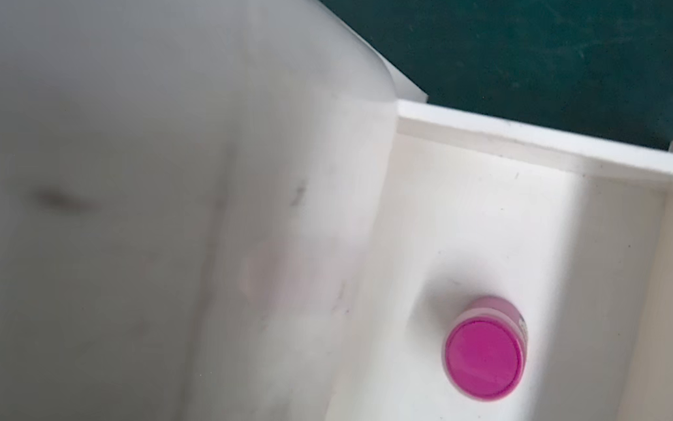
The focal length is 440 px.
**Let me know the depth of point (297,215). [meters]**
Looks like 0.101 meters.

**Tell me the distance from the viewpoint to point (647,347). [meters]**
Point (647,347) sits about 0.156 meters away.

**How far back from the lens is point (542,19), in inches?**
Looks like 7.2 inches.

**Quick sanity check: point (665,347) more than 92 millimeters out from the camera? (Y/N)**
Y

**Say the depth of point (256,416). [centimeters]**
Around 10.4 centimeters.

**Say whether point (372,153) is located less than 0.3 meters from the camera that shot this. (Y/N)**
Y

